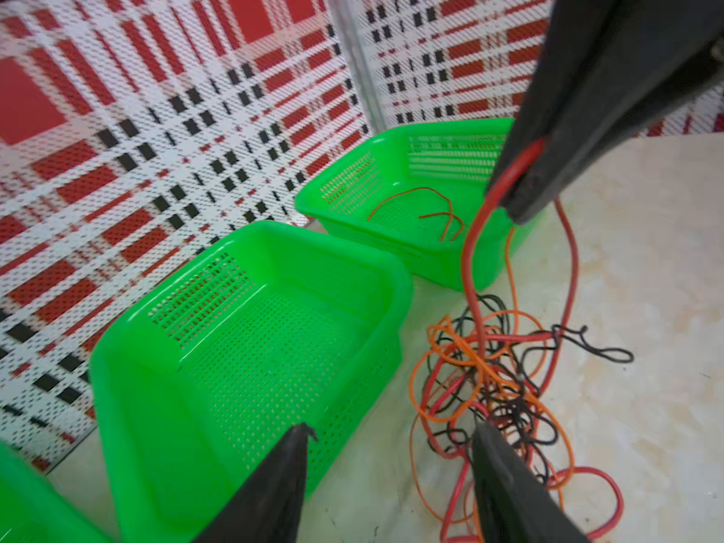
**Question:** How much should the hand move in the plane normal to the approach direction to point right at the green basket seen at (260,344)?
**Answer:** The gripper should go 17.4 centimetres left and 19.1 centimetres down.

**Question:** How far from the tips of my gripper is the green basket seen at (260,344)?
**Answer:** 37.3 centimetres from the fingertips.

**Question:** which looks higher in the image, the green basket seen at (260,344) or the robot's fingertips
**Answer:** The green basket seen at (260,344) is higher in the image.

